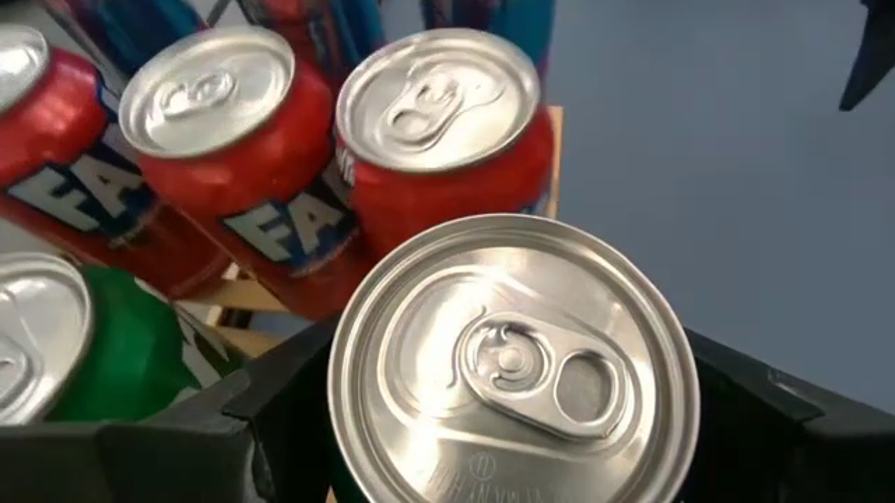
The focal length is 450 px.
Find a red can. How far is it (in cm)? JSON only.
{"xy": [225, 105], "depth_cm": 12.4}
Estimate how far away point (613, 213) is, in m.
0.391
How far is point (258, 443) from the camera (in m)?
0.061
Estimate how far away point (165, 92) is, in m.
0.129
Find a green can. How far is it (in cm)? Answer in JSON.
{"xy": [106, 356], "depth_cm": 9.6}
